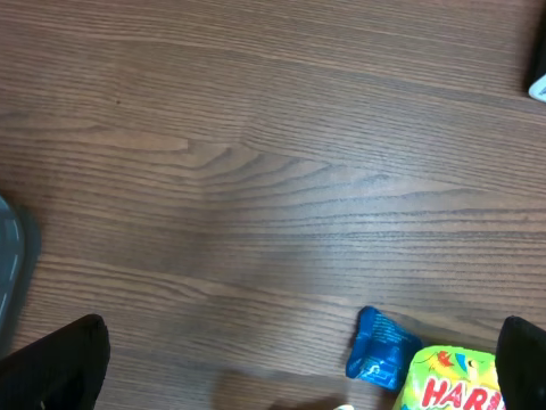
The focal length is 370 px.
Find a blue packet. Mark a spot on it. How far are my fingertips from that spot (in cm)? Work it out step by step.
Where the fingertips would meet: at (294, 337), depth ≈ 9.5 cm
Blue packet: at (386, 346), depth ≈ 31.2 cm
Forward = object depth - fingertip depth = 31.2 - 9.5 = 21.7 cm
Right of the fingertips ≈ 7.6 cm
Down from the fingertips ≈ 8.5 cm
Straight-line distance = √(forward² + right² + down²) = √(21.7² + 7.6² + 8.5²) = 24.5 cm
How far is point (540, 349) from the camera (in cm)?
7.5
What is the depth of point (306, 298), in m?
0.34
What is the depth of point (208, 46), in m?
0.34
